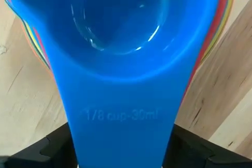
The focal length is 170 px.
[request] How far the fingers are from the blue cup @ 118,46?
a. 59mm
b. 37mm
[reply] a. 59mm
